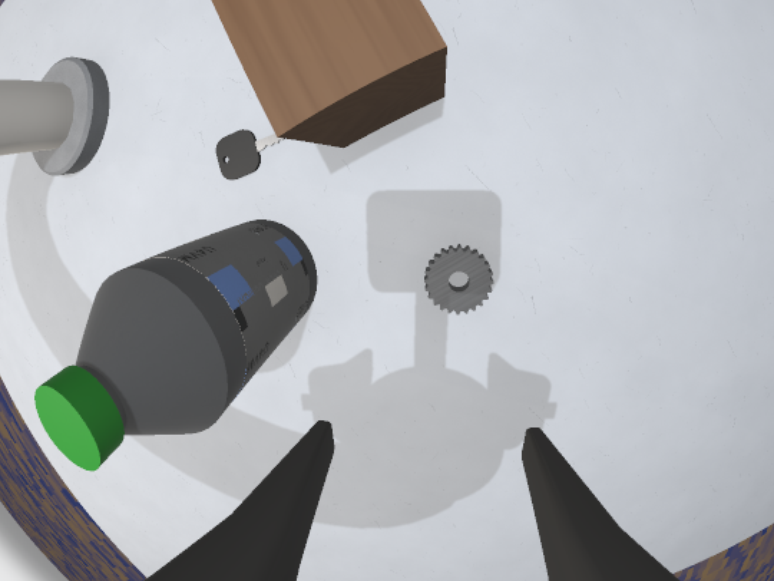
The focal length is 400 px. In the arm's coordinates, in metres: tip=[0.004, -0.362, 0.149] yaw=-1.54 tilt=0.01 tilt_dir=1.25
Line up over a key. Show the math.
Key: pixel (241, 152)
Spot straight below the gripper: (434, 312)
Gap right in the picture ≈ -0.114 m
Gap up in the picture ≈ 0.096 m
Picture right, in the arm's axes = (cos(yaw), sin(yaw)) = (cos(-1.54), sin(-1.54)) = (0.031, -1.000)
Picture up, in the arm's axes = (-sin(yaw), cos(yaw)) = (1.000, 0.031)
Move = gap right · picture right + gap up · picture up = -0.114 · (0.031, -1.000) + 0.096 · (1.000, 0.031) = (0.092, 0.117) m
Target = tip + move = (0.004, -0.362) + (0.092, 0.117) = (0.096, -0.245) m
Length of the move = √(0.092² + 0.117²) = 0.149 m
Lined up before the move (within 0.02 m)? 0.149 ≥ 0.02, so no
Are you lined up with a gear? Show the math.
Gear: pixel (466, 291)
Spot straight below the gripper: (434, 312)
Gap right in the picture ≈ 0.018 m
Gap up in the picture ≈ 0.016 m
Picture right, in the arm's axes = (cos(yaw), sin(yaw)) = (cos(-1.54), sin(-1.54)) = (0.031, -1.000)
Picture up, in the arm's axes = (-sin(yaw), cos(yaw)) = (1.000, 0.031)
Move = gap right · picture right + gap up · picture up = 0.018 · (0.031, -1.000) + 0.016 · (1.000, 0.031) = (0.017, -0.018) m
Target = tip + move = (0.004, -0.362) + (0.017, -0.018) = (0.021, -0.380) m
Length of the move = √(0.017² + (-0.018)²) = 0.025 m
Lined up (within 0.02 m)? 0.025 ≥ 0.02, so no
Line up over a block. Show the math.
Block: pixel (328, 43)
Spot straight below the gripper: (434, 312)
Gap right in the picture ≈ -0.035 m
Gap up in the picture ≈ 0.125 m
Picture right, in the arm's axes = (cos(yaw), sin(yaw)) = (cos(-1.54), sin(-1.54)) = (0.031, -1.000)
Picture up, in the arm's axes = (-sin(yaw), cos(yaw)) = (1.000, 0.031)
Move = gap right · picture right + gap up · picture up = -0.035 · (0.031, -1.000) + 0.125 · (1.000, 0.031) = (0.124, 0.039) m
Target = tip + move = (0.004, -0.362) + (0.124, 0.039) = (0.128, -0.323) m
Length of the move = √(0.124² + 0.039²) = 0.130 m
Lined up before the move (within 0.02 m)? 0.130 ≥ 0.02, so no
